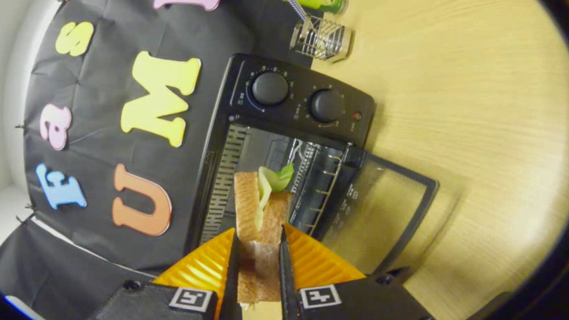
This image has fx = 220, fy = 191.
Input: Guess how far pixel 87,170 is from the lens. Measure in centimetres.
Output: 67.6 centimetres
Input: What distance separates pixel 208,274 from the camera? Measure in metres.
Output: 0.084 metres
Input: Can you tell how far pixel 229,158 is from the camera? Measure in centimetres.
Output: 22.9 centimetres
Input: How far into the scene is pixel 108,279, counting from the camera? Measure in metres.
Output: 0.692 metres
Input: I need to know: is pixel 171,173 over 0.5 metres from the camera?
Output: Yep
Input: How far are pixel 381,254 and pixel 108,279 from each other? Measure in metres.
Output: 1.270 metres
